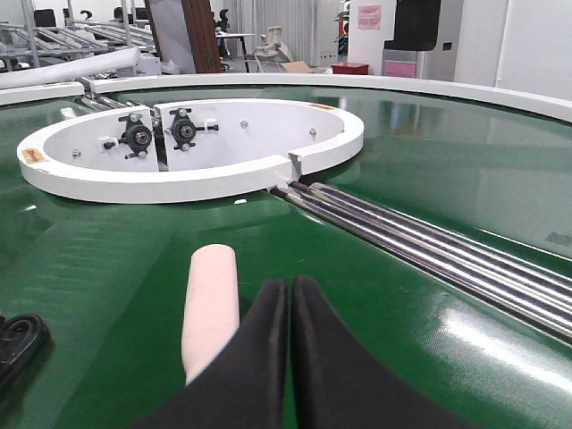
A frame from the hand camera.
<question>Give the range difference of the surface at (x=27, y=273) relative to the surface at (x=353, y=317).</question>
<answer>Roughly 7.7 cm.</answer>
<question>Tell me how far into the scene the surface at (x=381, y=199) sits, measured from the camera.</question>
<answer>Roughly 63.5 cm.</answer>
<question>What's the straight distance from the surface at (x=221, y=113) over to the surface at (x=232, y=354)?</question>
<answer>Roughly 109.0 cm.</answer>
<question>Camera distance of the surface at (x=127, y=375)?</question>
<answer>Roughly 32.8 cm.</answer>
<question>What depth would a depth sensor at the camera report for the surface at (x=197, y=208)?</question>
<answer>Roughly 59.8 cm.</answer>
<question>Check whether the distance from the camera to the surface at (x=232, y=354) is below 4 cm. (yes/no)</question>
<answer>No.</answer>
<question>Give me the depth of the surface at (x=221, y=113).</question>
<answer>Roughly 113.1 cm.</answer>
